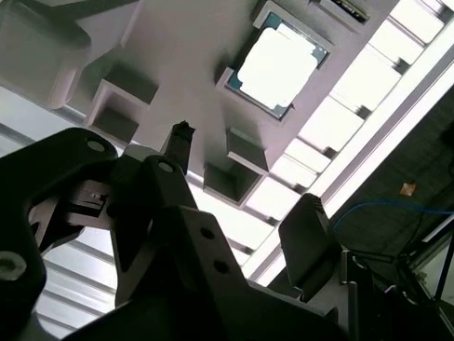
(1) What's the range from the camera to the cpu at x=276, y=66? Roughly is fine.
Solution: approx. 24 cm
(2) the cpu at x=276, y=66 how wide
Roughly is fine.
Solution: approx. 4 cm
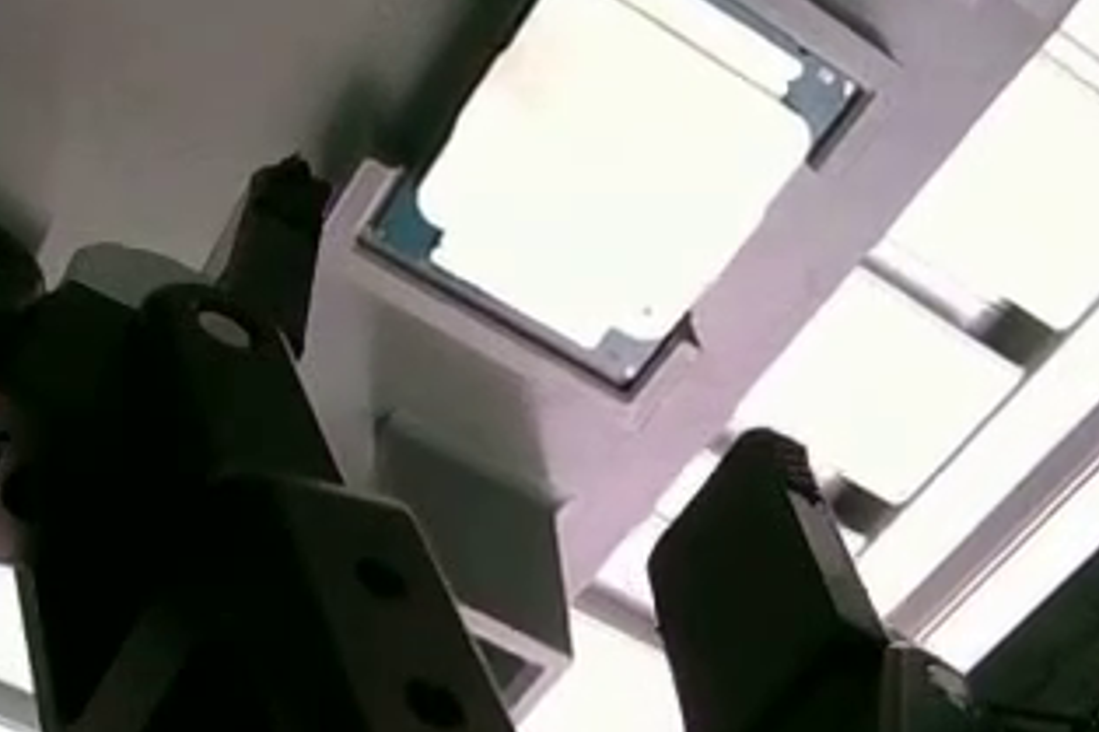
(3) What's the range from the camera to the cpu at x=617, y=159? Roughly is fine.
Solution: approx. 19 cm
